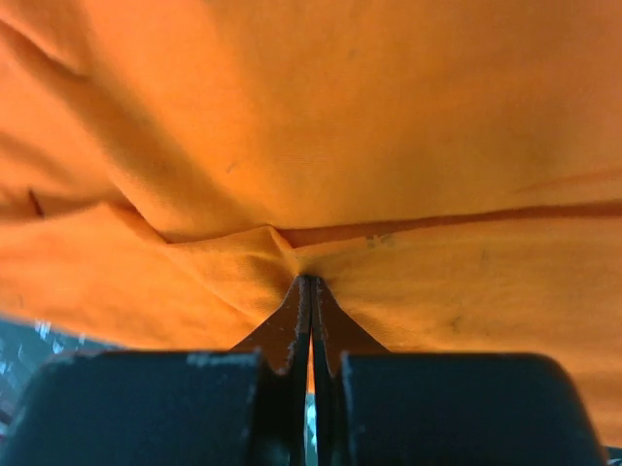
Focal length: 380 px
Operator: Pick the nearer of pixel (590, 372) and pixel (96, 165).
Robot: pixel (590, 372)
Operator: Pick the nearer of pixel (436, 254) and pixel (439, 117).
Robot: pixel (439, 117)
Operator: In this picture, how far from the camera is pixel (270, 65)?
Robot: approximately 109 millimetres
Operator: At what distance from the camera does pixel (328, 108) appear?
Robot: approximately 112 millimetres
Operator: What distance separates pixel (54, 27) from the camera?
Robot: approximately 122 millimetres
Operator: Report the point-to-point distance between pixel (590, 372) and pixel (96, 165).
Robot: approximately 198 millimetres
